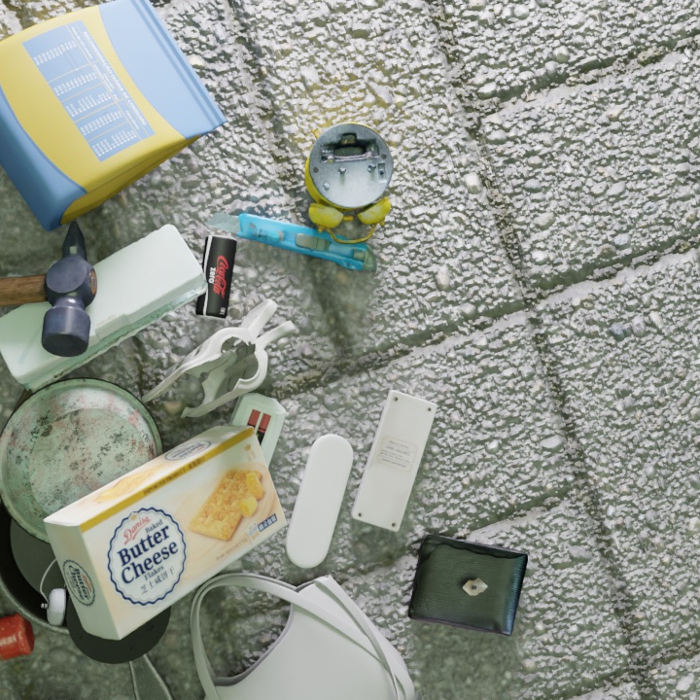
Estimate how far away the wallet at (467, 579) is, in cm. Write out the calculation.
Endpoints: (414, 575), (520, 594)
Real size: about 10.8 cm
Size in pixels = sqrt((520 - 414)^2 + (594 - 575)^2) = 108 px
Focal length: about 890 px
Distance from the camera = focal length * real size / size in pixels = 890 * 10.8 / 108 = 89.0 cm
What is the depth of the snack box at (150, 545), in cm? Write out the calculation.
Endpoints: (65, 587), (271, 475)
Real size: about 20.5 cm
Size in pixels = sqrt((271 - 65)^2 + (587 - 475)^2) = 234 px
Distance from the camera = focal length * real size / size in pixels = 890 * 20.5 / 234 = 78.0 cm
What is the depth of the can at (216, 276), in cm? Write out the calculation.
Endpoints: (222, 236), (210, 317)
Real size: about 7.9 cm
Size in pixels = sqrt((222 - 210)^2 + (317 - 236)^2) = 82 px
Distance from the camera = focal length * real size / size in pixels = 890 * 7.9 / 82 = 85.7 cm
